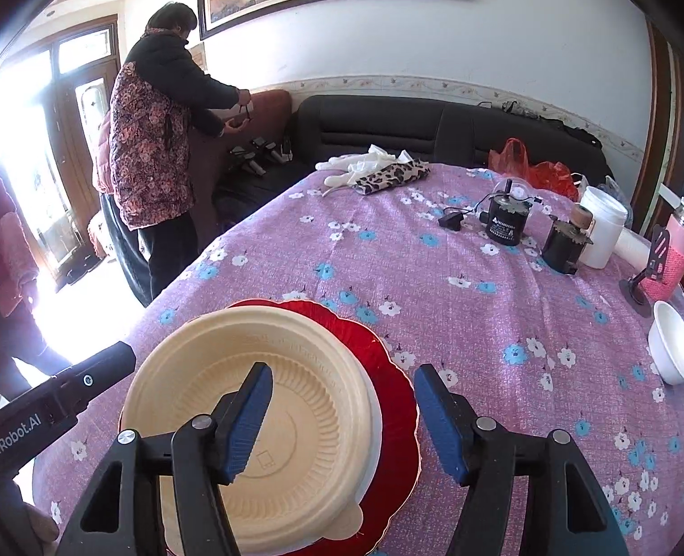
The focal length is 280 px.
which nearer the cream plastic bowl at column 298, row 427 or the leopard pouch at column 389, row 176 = the cream plastic bowl
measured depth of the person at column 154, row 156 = 663 mm
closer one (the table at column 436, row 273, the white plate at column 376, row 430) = the white plate
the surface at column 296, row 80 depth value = 1457 mm
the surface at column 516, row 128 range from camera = 1012 mm
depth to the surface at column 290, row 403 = 164 mm
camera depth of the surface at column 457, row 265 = 310 mm
